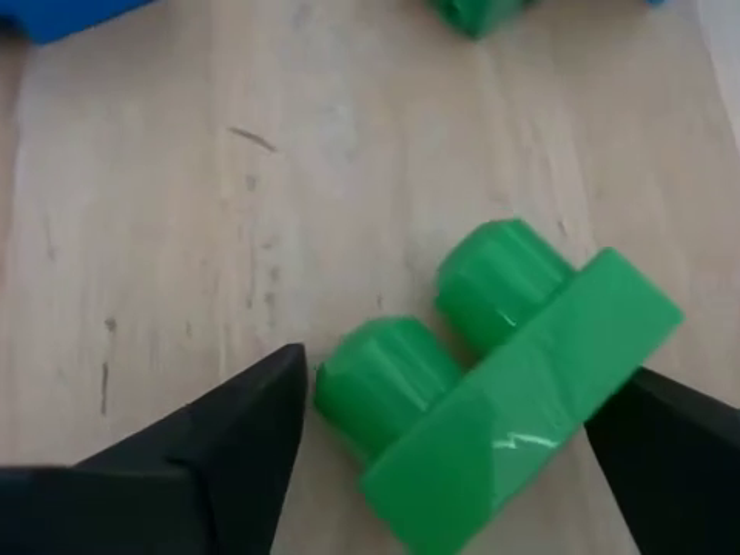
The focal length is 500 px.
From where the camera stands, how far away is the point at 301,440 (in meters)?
0.103

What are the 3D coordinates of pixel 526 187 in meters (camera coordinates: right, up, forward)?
(0.038, 0.022, 0.118)

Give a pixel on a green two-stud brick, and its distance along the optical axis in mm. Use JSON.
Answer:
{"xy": [498, 384], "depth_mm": 80}

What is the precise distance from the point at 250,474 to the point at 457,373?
40 mm

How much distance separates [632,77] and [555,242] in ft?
0.171

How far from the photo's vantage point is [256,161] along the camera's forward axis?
11.6 cm

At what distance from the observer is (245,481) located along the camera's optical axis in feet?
0.244

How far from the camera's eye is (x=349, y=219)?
11.4cm

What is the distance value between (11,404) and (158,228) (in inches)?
1.77

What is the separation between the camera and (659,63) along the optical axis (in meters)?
0.128

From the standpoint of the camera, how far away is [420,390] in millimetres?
87

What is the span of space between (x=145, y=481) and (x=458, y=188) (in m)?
0.090

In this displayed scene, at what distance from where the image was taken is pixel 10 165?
0.113 m

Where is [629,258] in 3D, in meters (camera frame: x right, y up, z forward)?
(0.062, 0.005, 0.115)

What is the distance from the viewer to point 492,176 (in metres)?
0.118

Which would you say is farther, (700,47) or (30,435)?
(700,47)

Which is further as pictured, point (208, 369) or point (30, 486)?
point (208, 369)

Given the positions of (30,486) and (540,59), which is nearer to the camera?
(30,486)
